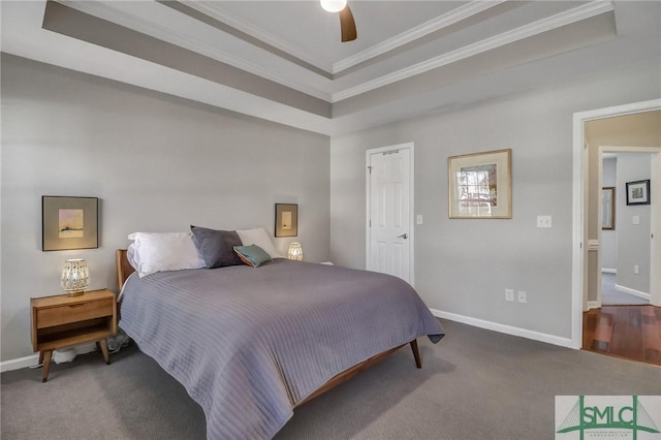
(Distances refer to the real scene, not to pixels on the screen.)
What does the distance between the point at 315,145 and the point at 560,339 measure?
3.71 m

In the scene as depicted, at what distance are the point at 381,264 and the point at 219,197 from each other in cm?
227

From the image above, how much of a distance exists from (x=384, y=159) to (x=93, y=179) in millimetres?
3227

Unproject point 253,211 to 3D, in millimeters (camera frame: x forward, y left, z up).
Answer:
(4039, 966, 110)

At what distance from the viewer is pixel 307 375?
5.43ft

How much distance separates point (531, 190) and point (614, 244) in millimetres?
5047

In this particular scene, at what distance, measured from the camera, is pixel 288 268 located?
3031 mm

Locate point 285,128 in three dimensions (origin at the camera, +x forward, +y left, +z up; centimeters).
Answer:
(441, 62, 125)

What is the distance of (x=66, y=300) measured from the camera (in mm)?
2459

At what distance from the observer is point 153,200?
126 inches

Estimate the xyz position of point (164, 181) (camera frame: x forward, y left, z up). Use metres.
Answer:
(3.27, 1.69, 0.39)

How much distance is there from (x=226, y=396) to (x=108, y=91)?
9.60ft

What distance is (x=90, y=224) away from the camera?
2.79 m

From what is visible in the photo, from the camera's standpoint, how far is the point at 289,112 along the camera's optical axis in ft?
12.6

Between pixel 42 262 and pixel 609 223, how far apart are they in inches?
353

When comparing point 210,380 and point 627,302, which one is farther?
point 627,302

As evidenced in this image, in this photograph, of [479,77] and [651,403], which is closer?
[651,403]

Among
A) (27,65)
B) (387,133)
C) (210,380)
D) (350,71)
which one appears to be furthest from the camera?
(387,133)

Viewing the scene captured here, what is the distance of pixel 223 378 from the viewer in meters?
1.41

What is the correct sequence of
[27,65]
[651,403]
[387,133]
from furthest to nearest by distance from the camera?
[387,133]
[27,65]
[651,403]

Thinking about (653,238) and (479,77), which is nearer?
(479,77)

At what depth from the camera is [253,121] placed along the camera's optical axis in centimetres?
404

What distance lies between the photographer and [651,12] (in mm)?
2023
